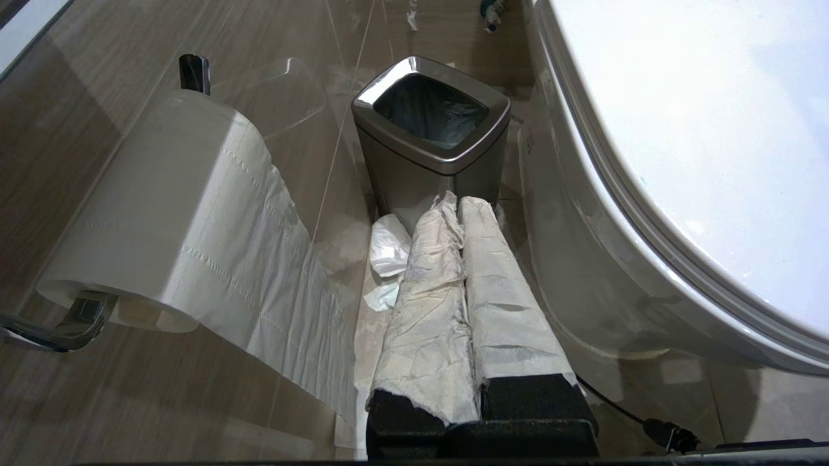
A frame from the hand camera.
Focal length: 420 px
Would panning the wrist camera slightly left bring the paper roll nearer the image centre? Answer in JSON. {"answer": "yes"}
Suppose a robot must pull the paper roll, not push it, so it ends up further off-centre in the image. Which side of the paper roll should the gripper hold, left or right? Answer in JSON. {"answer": "left"}
